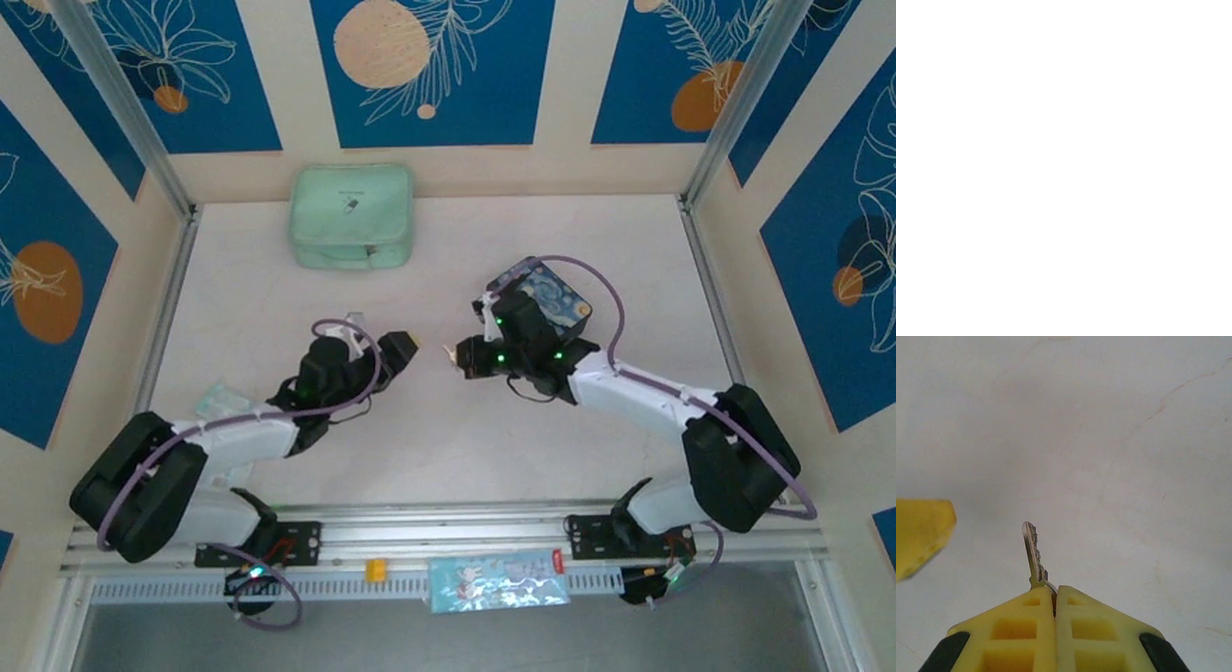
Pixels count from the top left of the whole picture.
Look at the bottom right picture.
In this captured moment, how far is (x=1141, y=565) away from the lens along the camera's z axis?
0.191m

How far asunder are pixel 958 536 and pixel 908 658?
14.5 centimetres

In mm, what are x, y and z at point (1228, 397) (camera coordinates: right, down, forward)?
(108, -71, 185)

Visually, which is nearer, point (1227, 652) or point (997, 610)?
point (997, 610)

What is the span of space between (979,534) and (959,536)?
0.094ft

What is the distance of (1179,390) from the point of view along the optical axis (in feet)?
0.662

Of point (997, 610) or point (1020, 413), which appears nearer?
point (997, 610)

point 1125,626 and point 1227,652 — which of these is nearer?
point 1125,626

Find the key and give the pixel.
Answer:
[1032,549]

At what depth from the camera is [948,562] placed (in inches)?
11.24

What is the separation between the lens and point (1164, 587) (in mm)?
182

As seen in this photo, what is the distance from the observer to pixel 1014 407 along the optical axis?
0.926 feet

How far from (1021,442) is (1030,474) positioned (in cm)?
3.7

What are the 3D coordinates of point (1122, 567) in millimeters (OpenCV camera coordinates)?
(42, 45, 197)

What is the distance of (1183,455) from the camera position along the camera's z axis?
0.192 metres

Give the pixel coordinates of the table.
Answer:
(1157,434)

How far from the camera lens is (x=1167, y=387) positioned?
20.7 centimetres

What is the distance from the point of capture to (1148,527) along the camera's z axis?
0.637 ft

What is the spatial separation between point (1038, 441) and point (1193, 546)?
15.8cm
